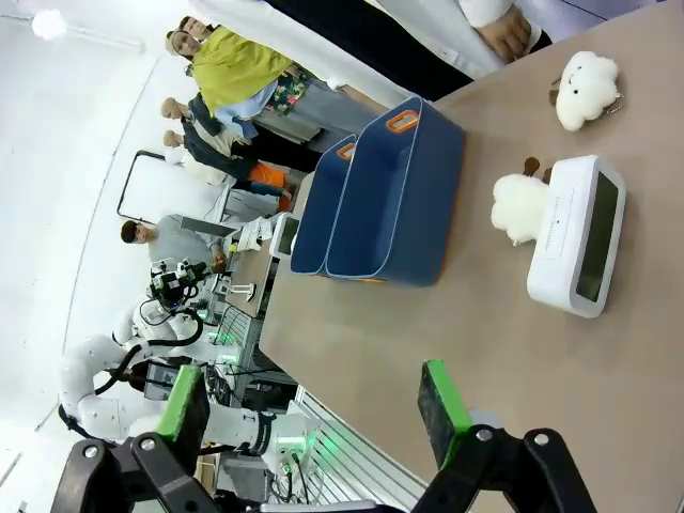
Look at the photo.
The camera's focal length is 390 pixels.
<question>Depth estimate for the spot at <673, 284>, please. Report lengths in millimeters. Leave out the unit.</question>
<answer>241</answer>
<question>What is the distance between the spot at <155, 96> and the spot at <478, 336>, measured point to point (millimeters)? Leave out the unit.</question>
<answer>4861</answer>
<question>camera to the spot at <308, 296> distance pls
Report lengths in millimeters. Leave out the unit.</question>
<answer>954</answer>
<question>Which is more close to camera, the spot at <523, 128> or the spot at <355, 286>?</question>
<answer>spot at <523, 128></answer>
<question>Please determine how far apart the spot at <659, 424> and the spot at <308, 296> are. Report lengths in millimeters. Leave out the unit.</question>
<answer>813</answer>
<question>I need to know: is the spot at <155, 96> over 3000 mm from the camera? Answer yes or no.</question>
<answer>Yes.</answer>
